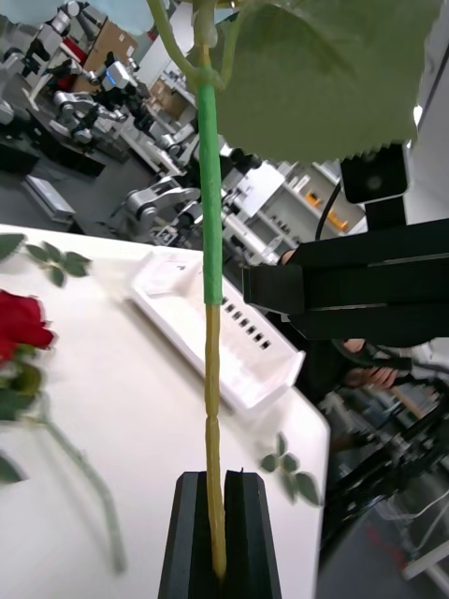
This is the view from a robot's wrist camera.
What's the z-distance of pixel <95, 32> from the camera?
A. 513.1cm B. 1055.6cm
Answer: A. 513.1cm
At what distance from the camera does pixel <63, 279> appear?
A. 14.7cm B. 7.2cm C. 61.4cm D. 30.1cm
Answer: C. 61.4cm
Figure out whether pixel <253, 324> or pixel <118, 401> is nearer the camera.
A. pixel <118, 401> B. pixel <253, 324>
Answer: A. pixel <118, 401>
Pixel <118, 401> is how far from pixel <283, 528>?
A. 17.6cm B. 94.0cm C. 30.7cm D. 53.7cm
Answer: C. 30.7cm
